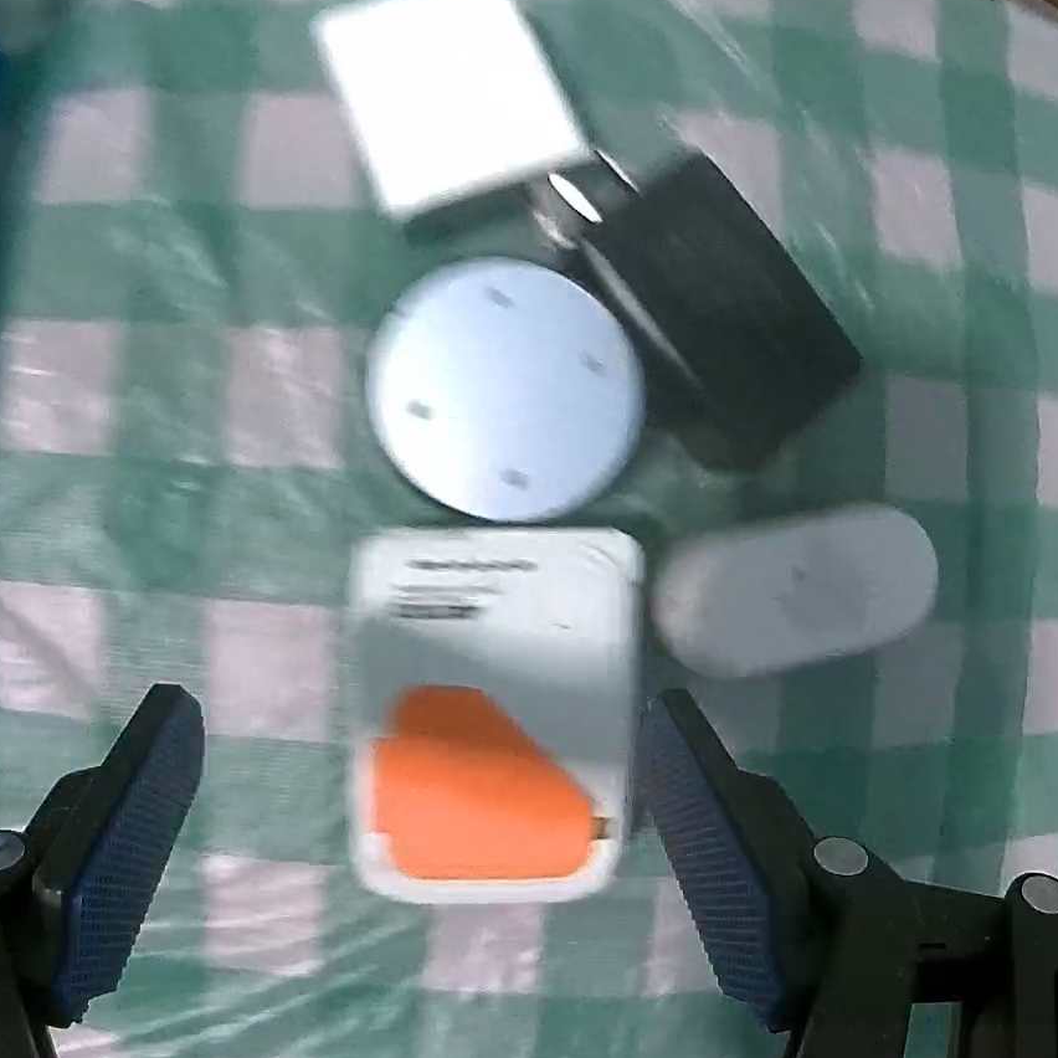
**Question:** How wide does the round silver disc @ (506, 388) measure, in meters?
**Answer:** 0.060 meters

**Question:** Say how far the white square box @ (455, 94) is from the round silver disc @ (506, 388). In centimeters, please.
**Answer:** 7.2 centimeters

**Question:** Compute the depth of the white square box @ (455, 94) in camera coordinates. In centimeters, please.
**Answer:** 16.3 centimeters

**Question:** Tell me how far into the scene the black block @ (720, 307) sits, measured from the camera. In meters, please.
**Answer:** 0.148 meters

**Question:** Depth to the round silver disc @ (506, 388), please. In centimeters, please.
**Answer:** 16.2 centimeters

